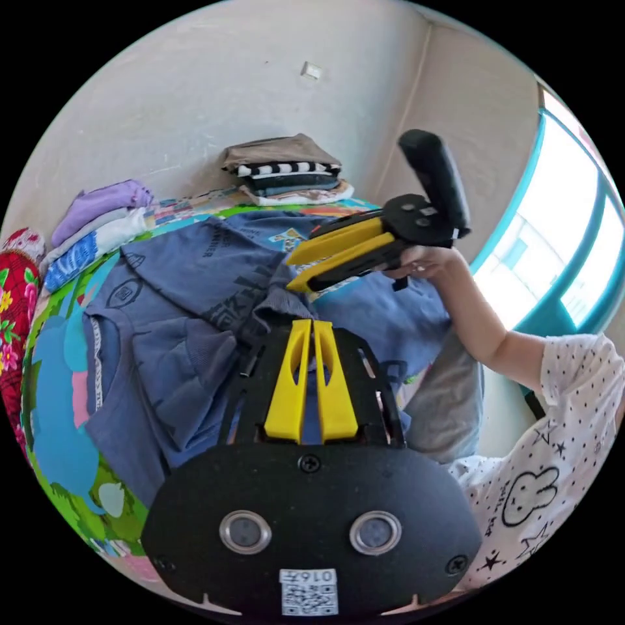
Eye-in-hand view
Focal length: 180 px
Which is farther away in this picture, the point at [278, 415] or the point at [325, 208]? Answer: The point at [325, 208]
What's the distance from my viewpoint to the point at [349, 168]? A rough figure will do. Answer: Around 45in
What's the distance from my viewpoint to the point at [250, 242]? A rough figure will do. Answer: Around 15in
